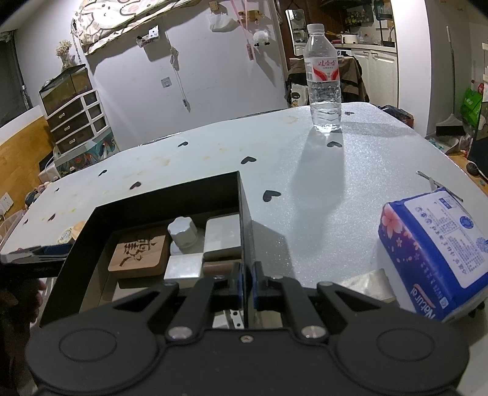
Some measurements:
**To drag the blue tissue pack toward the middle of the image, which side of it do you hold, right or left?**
Left

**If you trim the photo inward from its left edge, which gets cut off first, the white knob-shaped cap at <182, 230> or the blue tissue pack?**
The white knob-shaped cap

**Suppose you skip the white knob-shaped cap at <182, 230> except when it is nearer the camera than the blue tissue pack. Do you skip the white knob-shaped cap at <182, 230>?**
Yes

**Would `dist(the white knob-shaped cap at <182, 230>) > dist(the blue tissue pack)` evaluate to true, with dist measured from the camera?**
Yes

